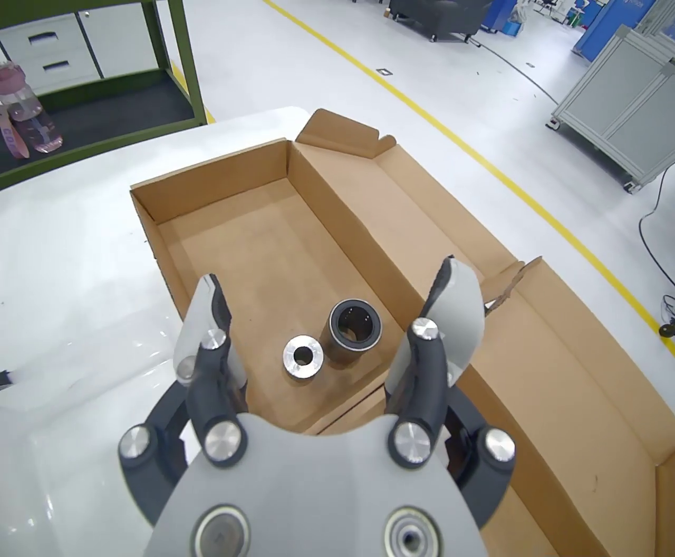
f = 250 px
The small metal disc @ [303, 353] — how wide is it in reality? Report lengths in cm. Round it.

4 cm.

